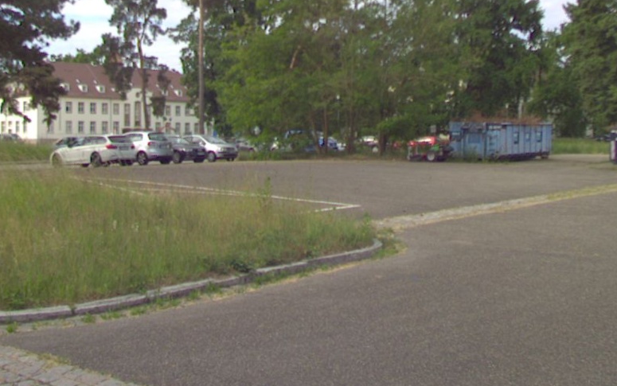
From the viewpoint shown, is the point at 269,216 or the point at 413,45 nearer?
the point at 269,216

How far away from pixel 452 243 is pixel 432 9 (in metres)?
26.3

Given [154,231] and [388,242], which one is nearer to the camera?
[154,231]

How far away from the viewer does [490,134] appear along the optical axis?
3561cm

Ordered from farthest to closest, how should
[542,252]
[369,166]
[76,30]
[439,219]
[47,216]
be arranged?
1. [369,166]
2. [76,30]
3. [439,219]
4. [542,252]
5. [47,216]

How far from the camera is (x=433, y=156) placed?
115 ft

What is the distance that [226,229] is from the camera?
10.1m

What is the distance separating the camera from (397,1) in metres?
36.1

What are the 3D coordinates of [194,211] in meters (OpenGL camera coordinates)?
(-1.46, -0.22, -10.12)

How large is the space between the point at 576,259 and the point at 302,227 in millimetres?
3315

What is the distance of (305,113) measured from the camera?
36402 millimetres

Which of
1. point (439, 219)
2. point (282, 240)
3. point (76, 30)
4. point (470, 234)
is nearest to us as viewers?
point (282, 240)

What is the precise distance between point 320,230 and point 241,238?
4.69ft

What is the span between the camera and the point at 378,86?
36071 mm

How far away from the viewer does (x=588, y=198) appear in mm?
18582

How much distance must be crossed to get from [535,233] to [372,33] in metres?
24.0

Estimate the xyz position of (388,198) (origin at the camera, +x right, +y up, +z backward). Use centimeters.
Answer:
(177, -10, -1809)

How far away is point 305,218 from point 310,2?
2883 centimetres

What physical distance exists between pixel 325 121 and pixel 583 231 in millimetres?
26396

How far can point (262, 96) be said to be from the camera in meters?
37.7

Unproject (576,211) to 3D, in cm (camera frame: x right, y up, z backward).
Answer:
(507, -31, -1563)

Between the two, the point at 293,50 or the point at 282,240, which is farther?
the point at 293,50

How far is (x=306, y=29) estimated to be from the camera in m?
38.4
